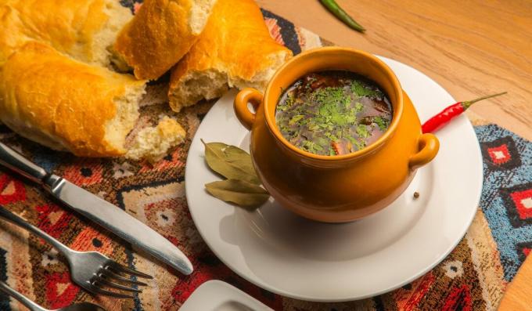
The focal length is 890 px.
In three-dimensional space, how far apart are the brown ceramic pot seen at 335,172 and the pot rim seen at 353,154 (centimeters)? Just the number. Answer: 2.9
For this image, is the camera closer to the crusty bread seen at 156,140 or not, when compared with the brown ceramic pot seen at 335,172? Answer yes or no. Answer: No.
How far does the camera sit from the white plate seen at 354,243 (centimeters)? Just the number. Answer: 73.5
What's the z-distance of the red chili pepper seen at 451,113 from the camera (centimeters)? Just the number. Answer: 77.6
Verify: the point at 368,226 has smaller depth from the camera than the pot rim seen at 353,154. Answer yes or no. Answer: No.
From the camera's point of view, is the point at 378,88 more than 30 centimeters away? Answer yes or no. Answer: Yes.
